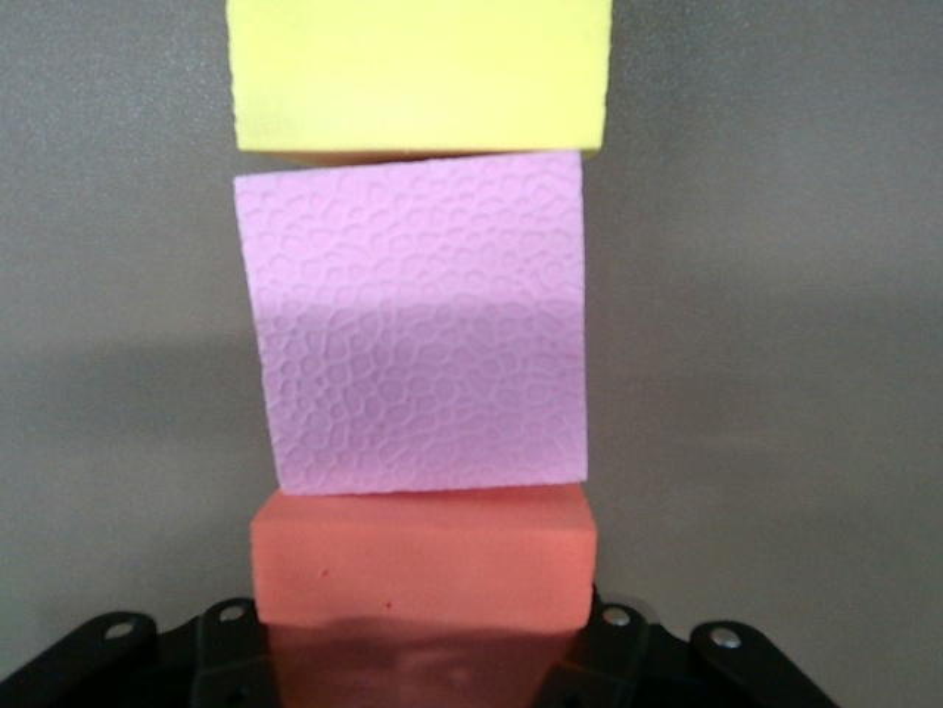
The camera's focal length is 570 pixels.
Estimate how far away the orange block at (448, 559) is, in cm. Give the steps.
Physical size ≈ 6.4 cm
Edges: (254, 559), (594, 559)
Size in the image = 594 − 254 = 340 px
Depth = focal length × physical size ÷ size in the image = 570 × 6.4 ÷ 340 = 10.7 cm
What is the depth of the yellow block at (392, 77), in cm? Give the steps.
Physical size ≈ 6.0 cm
Edges: (233, 77), (606, 77)
Size in the image = 606 − 233 = 373 px
Depth = focal length × physical size ÷ size in the image = 570 × 6.0 ÷ 373 = 9.2 cm
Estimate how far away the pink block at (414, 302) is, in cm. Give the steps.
Physical size ≈ 6.0 cm
Edges: (407, 162), (425, 489)
Size in the image = √((425 − 407)² + (489 − 162)²) = 327 px
Depth = focal length × physical size ÷ size in the image = 570 × 6.0 ÷ 327 = 10.5 cm
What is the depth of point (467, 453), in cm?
10.8
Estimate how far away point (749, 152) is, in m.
0.15
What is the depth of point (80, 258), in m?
0.16
